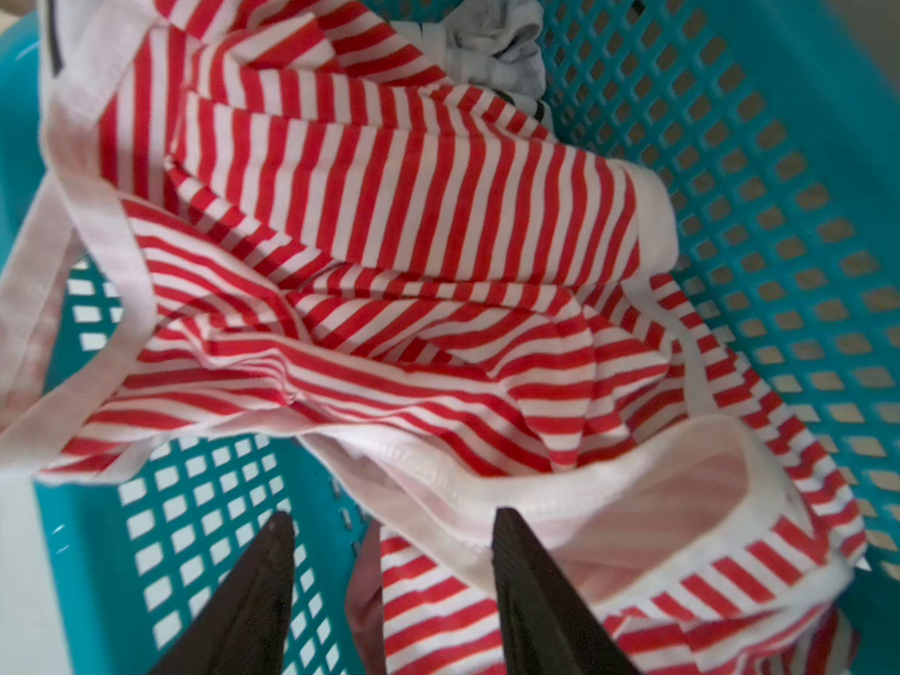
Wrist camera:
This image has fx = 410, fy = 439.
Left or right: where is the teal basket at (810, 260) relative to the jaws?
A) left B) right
B)
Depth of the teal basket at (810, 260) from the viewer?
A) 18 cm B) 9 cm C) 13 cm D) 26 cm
C)
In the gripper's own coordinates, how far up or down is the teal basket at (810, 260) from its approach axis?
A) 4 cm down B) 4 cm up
B)
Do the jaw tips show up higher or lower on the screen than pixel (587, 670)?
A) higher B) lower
A)
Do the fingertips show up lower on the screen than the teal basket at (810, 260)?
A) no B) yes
B)
